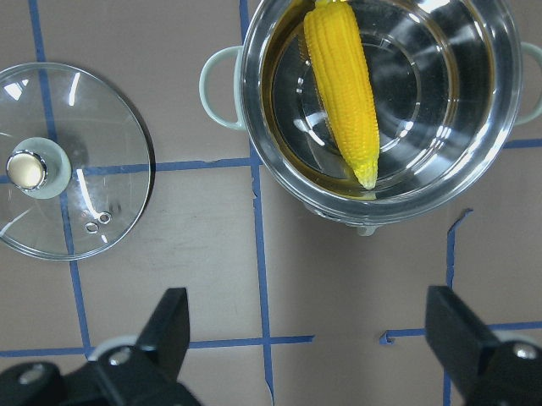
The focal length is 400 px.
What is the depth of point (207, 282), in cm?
50.4
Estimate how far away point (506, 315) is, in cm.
51.4
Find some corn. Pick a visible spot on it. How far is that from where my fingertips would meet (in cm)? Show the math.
Where the fingertips would meet: pixel (306, 297), depth ~ 15.9 cm
Corn: pixel (344, 88), depth ~ 36.8 cm
Forward = object depth - fingertip depth = 36.8 - 15.9 = 20.9 cm
Right of the fingertips ~ 5.0 cm
Down from the fingertips ~ -14.4 cm
Total distance = sqrt(forward**2 + right**2 + down**2) = sqrt(20.9**2 + 5.0**2 + (-14.4)**2) = 25.9 cm
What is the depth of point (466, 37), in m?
0.36
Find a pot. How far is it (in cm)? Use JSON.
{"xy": [256, 88], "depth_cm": 33.8}
